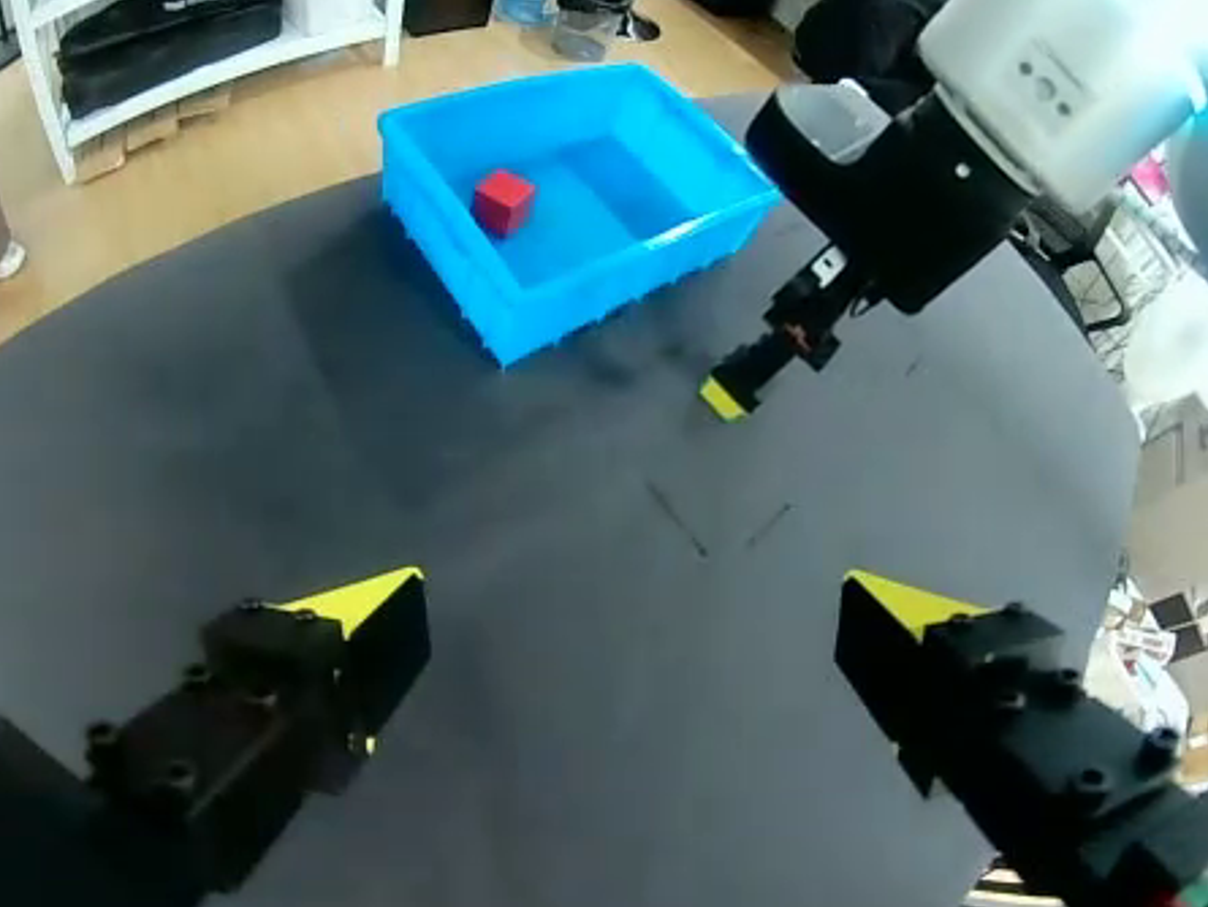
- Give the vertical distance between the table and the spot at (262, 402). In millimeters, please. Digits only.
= 0
